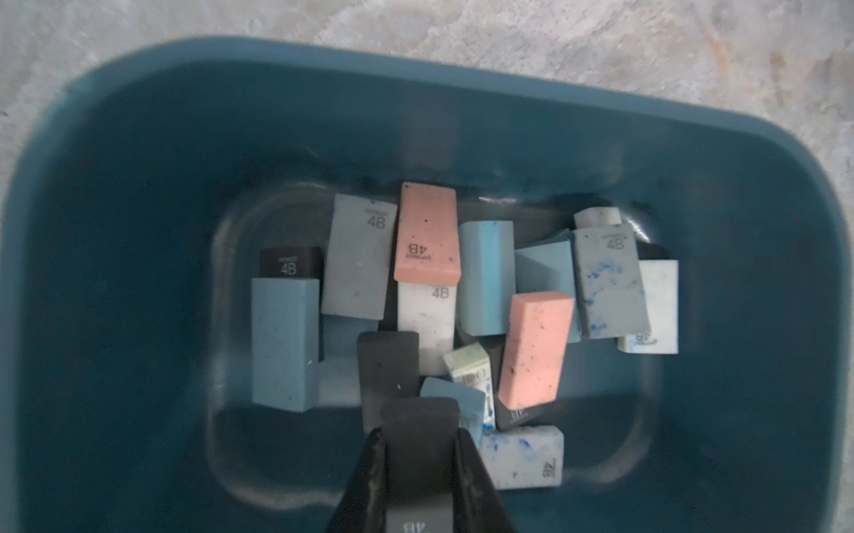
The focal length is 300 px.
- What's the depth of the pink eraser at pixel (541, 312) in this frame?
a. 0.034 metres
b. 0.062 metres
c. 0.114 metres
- c.
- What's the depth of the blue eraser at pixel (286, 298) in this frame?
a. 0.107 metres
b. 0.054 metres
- a.
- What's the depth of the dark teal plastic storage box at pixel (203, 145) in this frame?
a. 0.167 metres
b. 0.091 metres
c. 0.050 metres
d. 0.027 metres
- b.
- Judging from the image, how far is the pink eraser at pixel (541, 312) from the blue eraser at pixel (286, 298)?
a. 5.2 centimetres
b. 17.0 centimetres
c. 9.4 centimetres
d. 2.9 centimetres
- c.
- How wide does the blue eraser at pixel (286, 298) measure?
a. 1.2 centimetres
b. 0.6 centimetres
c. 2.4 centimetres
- c.
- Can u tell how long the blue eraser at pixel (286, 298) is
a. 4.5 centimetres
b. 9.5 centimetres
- a.
